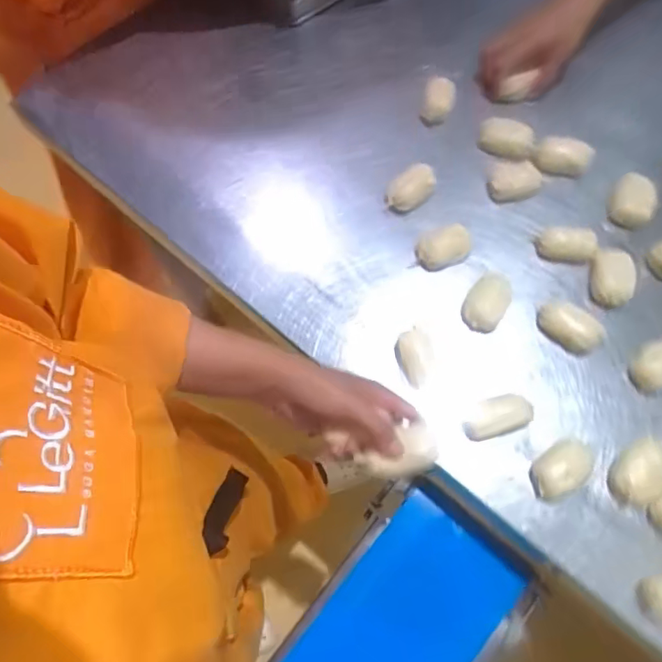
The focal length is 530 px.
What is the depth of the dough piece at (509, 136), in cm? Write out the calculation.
Opposite edges: (478, 138), (534, 138)
Actual size ≈ 6.9 cm
Size in pixels = 534 − 478 = 56 px
Distance = focal length × actual size / size in pixels = 530 × 6.9 / 56 = 65.3 cm
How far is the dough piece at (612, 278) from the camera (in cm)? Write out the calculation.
Opposite edges: (611, 248), (611, 309)
Actual size ≈ 6.6 cm
Size in pixels = 309 − 248 = 61 px
Distance = focal length × actual size / size in pixels = 530 × 6.6 / 61 = 57.3 cm
